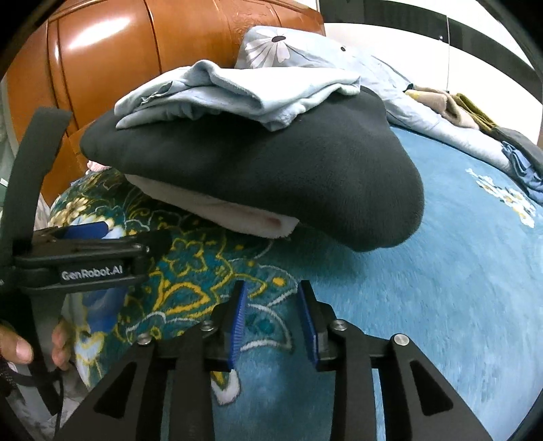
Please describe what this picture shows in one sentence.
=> A hand-held black gripper is positioned over a bed with a blue floral cover, where a dark cushion-like item and several pieces of fabric lie near a brown padded headboard.
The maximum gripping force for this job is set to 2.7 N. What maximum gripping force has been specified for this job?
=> The maximum gripping force is specified as 2.7 N.
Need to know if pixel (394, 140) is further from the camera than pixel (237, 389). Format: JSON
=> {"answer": true}
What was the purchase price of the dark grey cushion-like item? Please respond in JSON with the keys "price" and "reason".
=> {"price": null, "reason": "The price cannot be determined from a photo."}
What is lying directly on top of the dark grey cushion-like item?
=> A pale blue folded cloth.
